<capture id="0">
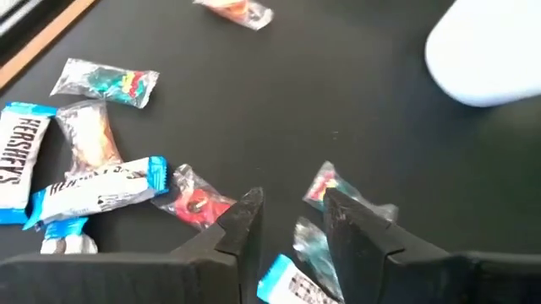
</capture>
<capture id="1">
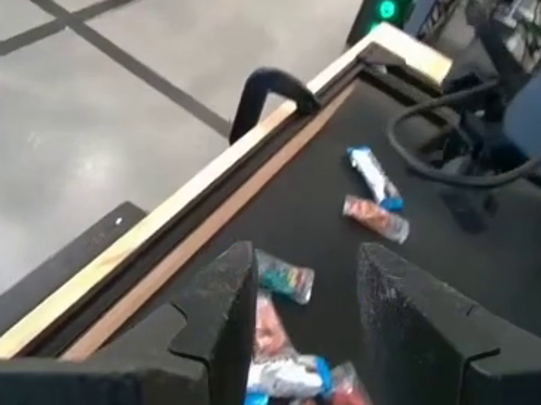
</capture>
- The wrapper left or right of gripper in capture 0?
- Left.
